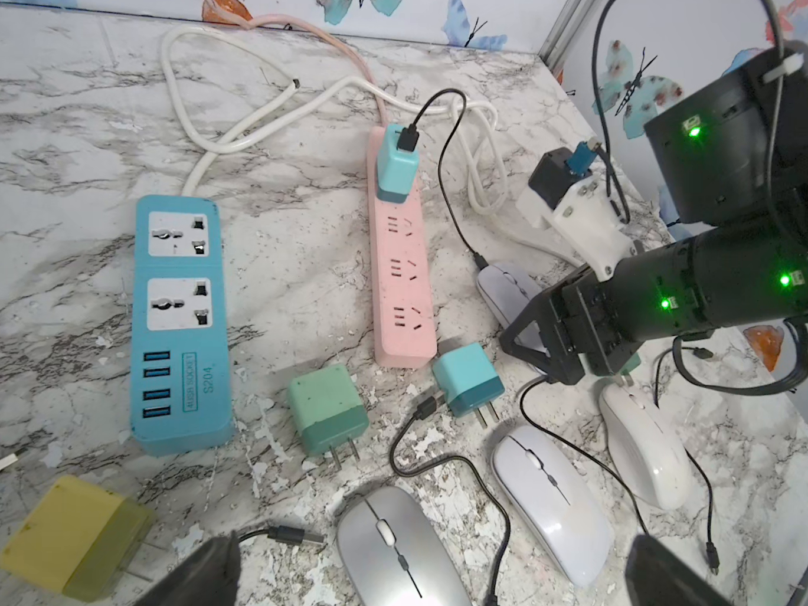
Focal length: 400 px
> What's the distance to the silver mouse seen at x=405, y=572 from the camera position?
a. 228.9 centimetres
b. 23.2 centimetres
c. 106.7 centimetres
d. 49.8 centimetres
b
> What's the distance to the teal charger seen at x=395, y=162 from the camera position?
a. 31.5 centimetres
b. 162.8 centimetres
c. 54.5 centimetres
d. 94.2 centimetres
a
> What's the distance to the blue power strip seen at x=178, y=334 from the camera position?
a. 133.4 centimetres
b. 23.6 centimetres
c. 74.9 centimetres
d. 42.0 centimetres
b
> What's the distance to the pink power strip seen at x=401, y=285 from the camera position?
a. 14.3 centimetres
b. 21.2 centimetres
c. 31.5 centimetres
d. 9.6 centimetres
c
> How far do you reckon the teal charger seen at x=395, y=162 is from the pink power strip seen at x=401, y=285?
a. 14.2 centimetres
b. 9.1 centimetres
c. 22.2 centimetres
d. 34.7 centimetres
b
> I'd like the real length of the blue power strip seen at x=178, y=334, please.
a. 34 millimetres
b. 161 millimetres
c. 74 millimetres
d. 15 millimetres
b
